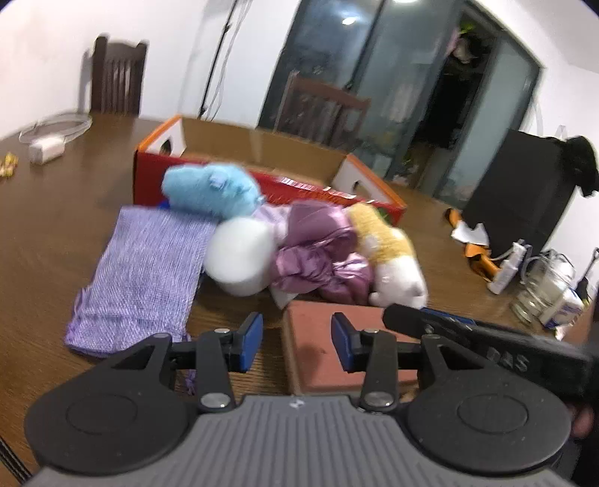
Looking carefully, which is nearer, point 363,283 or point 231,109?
point 363,283

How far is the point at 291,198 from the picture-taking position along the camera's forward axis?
30.3cm

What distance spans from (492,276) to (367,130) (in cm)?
194.4

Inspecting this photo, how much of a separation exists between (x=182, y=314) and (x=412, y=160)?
148.05 inches

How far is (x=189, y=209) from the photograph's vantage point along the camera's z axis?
21.9cm

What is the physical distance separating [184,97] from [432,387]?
210.6 centimetres

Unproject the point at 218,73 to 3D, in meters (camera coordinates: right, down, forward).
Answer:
(-0.541, -1.188, 1.554)

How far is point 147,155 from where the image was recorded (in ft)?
0.785

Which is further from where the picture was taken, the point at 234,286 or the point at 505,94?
the point at 505,94

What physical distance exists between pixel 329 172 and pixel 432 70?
2.023 m

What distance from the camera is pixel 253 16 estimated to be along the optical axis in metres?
1.363

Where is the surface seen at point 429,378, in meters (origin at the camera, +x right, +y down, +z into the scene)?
(0.040, 0.040, 0.073)

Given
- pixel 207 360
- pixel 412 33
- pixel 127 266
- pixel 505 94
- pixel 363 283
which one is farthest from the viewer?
pixel 505 94

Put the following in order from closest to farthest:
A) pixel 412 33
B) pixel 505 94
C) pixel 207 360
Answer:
pixel 207 360 → pixel 412 33 → pixel 505 94

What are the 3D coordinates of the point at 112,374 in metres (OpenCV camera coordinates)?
(-0.052, 0.035, 0.060)

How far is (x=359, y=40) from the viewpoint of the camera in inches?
64.06

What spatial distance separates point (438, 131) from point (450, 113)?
0.271m

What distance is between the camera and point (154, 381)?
62 mm

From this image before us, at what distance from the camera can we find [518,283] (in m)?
0.489

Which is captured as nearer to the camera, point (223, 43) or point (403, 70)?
point (223, 43)

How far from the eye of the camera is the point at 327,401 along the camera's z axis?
0.060 m

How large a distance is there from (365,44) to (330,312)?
2185 millimetres

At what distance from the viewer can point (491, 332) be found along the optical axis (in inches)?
4.24
